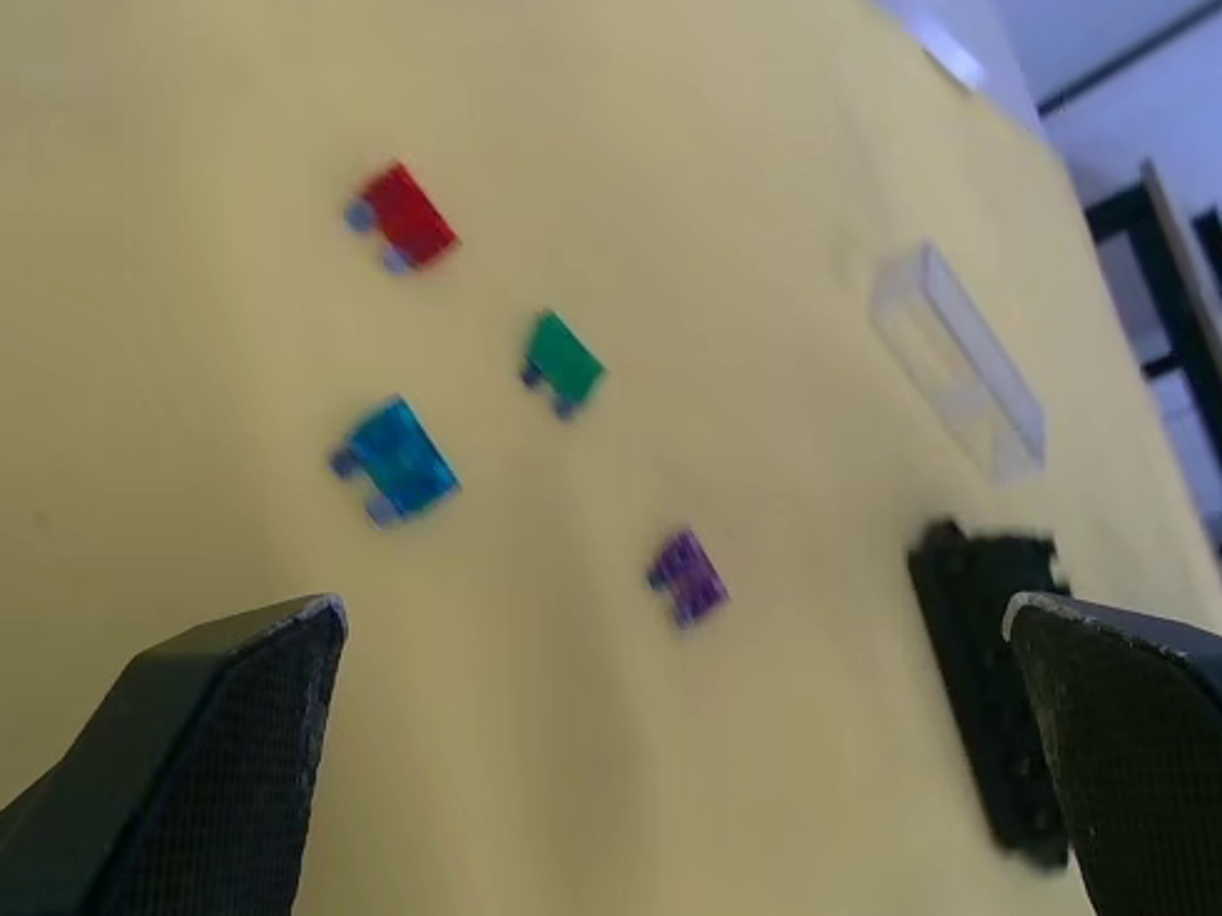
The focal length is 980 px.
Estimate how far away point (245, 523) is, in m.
0.15
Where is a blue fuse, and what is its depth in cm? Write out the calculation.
Location: (391, 449)
Endpoints: (361, 423), (421, 511)
Span in the image = sqrt((421 - 361)**2 + (511 - 423)**2) = 107 px
Actual span ~ 1.8 cm
Distance = focal length * actual span / span in the image = 980 * 1.8 / 107 = 16.5 cm
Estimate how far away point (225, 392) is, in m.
0.15
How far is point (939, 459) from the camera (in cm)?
34.9
